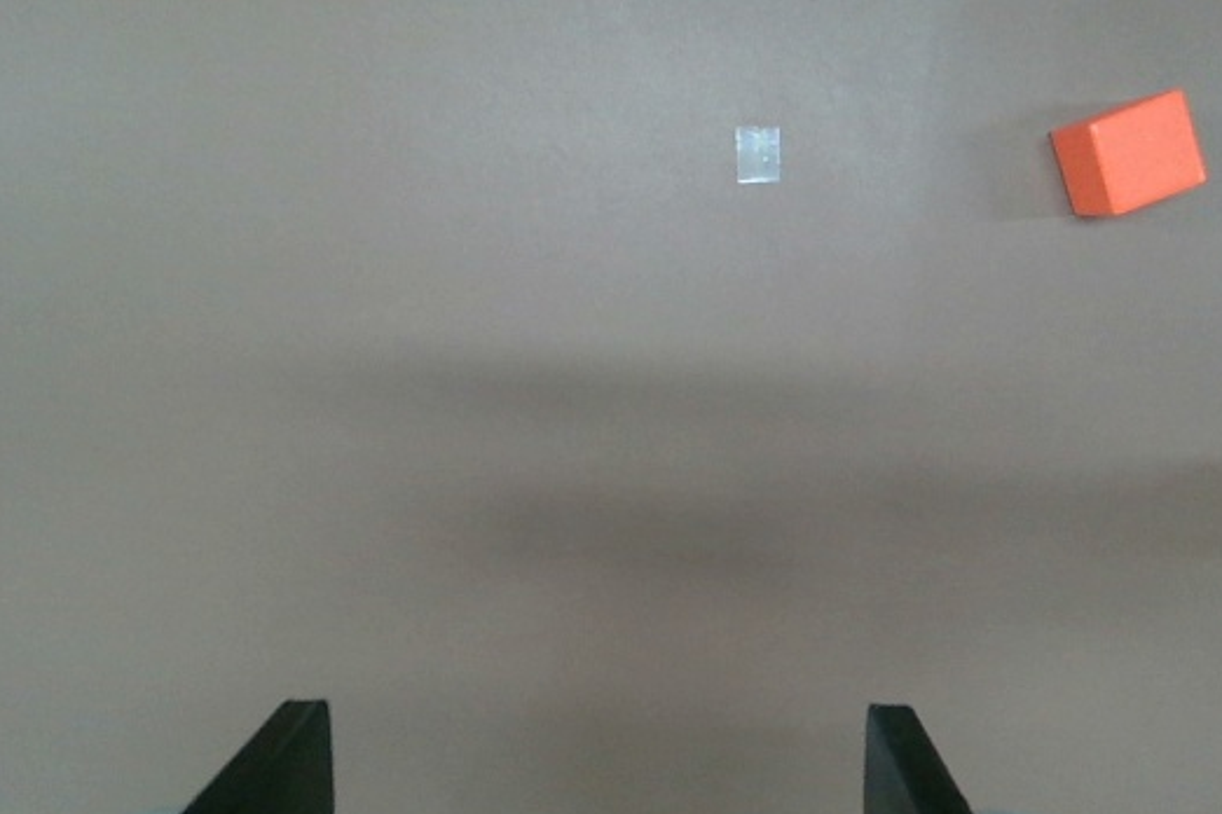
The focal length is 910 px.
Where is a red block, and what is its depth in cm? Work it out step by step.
Pixel: (1131, 155)
Edges: (1114, 108), (1146, 203)
Size in the image = sqrt((1146 - 1114)^2 + (203 - 108)^2) = 100 px
Physical size: about 5.1 cm
Distance from the camera = focal length * physical size / size in the image = 910 * 5.1 / 100 = 46.4 cm
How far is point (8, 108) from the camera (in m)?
0.503
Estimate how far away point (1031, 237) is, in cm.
50.8
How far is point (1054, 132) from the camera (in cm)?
49.2
